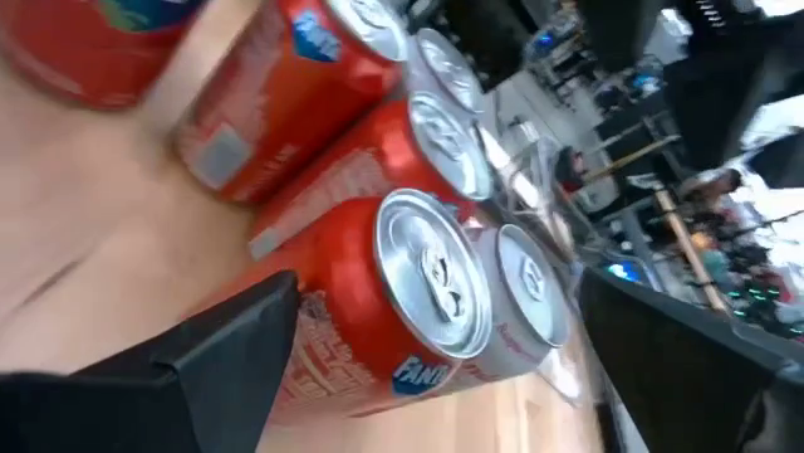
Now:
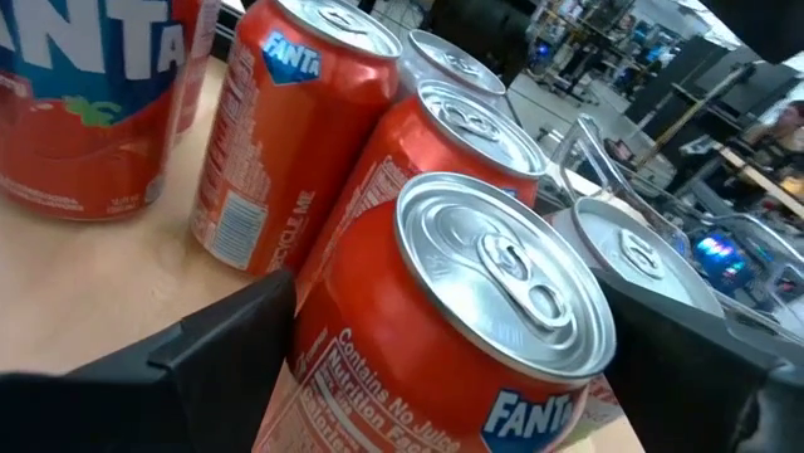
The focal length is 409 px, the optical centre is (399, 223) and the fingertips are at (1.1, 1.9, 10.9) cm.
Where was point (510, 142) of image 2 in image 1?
[469, 163]
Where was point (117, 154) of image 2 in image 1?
[128, 56]
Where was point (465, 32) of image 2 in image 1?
[472, 27]
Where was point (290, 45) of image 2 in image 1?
[317, 28]
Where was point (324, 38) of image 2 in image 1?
[348, 31]
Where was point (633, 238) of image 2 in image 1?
[532, 266]
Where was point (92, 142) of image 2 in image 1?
[108, 40]
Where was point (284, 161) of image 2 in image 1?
[281, 116]
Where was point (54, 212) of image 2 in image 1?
[53, 88]
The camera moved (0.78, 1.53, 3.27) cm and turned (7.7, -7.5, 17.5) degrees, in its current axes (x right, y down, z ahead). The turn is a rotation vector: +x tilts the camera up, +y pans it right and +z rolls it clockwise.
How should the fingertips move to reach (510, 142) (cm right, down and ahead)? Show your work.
Match in image 1: (469, 163)
Lens distortion: small
With the camera's turn undone = (469, 163) rotated by (-7.7, 7.5, -17.5) degrees = (510, 190)
Shift in y = 190 - 142 = 48 px
Pixels from centre = 190 - 223 = -33 px
Depth = (focal length * move down - pixels from centre * move ahead) / shift = (409 * 1.53 - (-33) * 3.27) / 48 = (625.77 - (-107.91)) / 48 = 733.68 / 48 = 15.3 cm
Right of the camera = (x - centre x) * depth / focal length = (510 - 399) * 15.3 / 409 = 4.2 cm
Down from the camera = (y - centre y) * depth / focal length = (142 - 223) * 15.3 / 409 = -3.0 cm
Offset = (right, down, depth) - fingertips = (4.2, -3.0, 15.3) - (1.1, 1.9, 10.9) = (3.1, -4.9, 4.4) cm
Between the fingers? no
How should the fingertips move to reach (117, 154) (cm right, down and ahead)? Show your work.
Match in image 1: (128, 56)
Lens distortion: small
With the camera's turn undone = (128, 56) rotated by (-7.7, 7.5, -17.5) degrees = (180, 197)
Shift in x = 180 - 117 = 63 px
Pixels from centre = 180 - 399 = -219 px
Depth = (focal length * move right - pixels from centre * move ahead) / shift = (409 * 0.78 - (-219) * 3.27) / 63 = (319.02 - (-716.13)) / 63 = 1035.15 / 63 = 16.4 cm
Right of the camera = (x - centre x) * depth / focal length = (117 - 399) * 16.4 / 409 = -11.3 cm
Down from the camera = (y - centre y) * depth / focal length = (154 - 223) * 16.4 / 409 = -2.8 cm
Offset = (right, down, depth) - fingertips = (-11.3, -2.8, 16.4) - (1.1, 1.9, 10.9) = (-12.4, -4.7, 5.5) cm
Between the fingers? no
